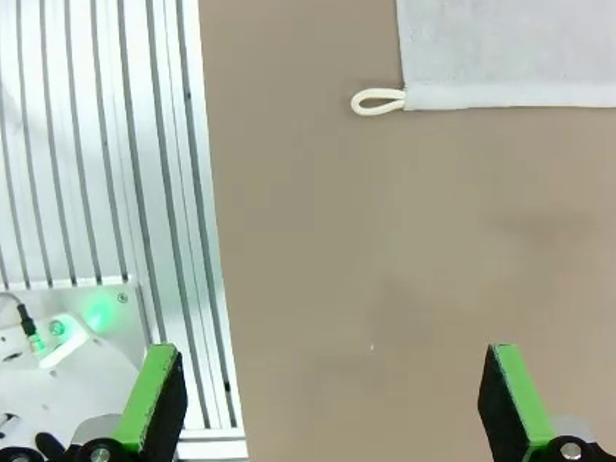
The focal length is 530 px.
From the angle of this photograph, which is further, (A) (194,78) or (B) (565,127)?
(A) (194,78)

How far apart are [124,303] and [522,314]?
0.382 m

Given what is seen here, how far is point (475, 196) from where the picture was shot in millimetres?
370

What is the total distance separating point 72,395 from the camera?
0.443 meters

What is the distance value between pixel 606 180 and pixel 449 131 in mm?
135

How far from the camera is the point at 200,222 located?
51.8 cm

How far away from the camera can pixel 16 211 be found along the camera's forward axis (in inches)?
20.33

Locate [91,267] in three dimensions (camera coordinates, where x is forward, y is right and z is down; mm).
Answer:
(527, -227, 38)

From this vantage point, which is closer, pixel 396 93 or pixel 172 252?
pixel 396 93

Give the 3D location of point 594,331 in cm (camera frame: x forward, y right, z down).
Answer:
(39.1, 23.6, 8.4)

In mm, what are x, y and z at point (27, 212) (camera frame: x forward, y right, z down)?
(517, -301, -18)

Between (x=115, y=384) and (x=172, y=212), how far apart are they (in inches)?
7.27

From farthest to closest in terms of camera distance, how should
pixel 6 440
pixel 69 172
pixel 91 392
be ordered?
pixel 69 172, pixel 91 392, pixel 6 440

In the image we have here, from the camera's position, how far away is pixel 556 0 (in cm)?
33.8

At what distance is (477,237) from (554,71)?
137 mm

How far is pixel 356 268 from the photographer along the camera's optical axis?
38.1cm

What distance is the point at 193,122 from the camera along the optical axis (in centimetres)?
49.8

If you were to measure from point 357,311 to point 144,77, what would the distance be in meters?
0.303

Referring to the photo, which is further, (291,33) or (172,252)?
(172,252)

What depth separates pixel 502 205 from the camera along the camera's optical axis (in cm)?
37.1

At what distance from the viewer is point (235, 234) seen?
0.377 m

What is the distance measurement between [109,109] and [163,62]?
0.072 metres

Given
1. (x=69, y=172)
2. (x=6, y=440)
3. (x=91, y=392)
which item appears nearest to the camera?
(x=6, y=440)
